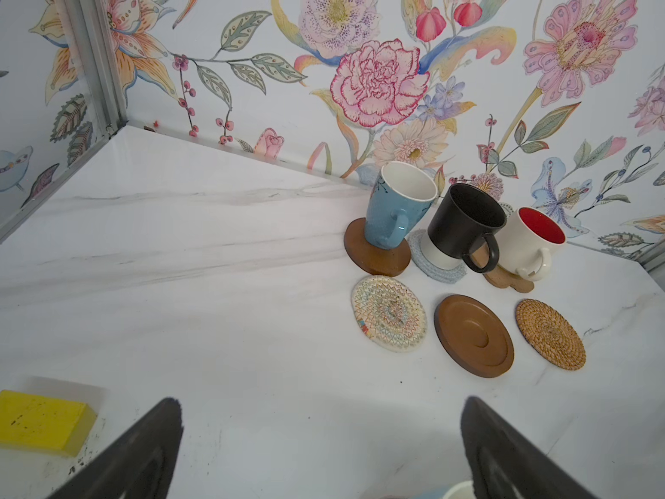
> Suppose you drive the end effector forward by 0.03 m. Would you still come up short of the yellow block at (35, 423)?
yep
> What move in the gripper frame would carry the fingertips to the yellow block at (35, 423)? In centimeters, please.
Go 20.5 cm to the left, 10.8 cm down and 7.0 cm forward.
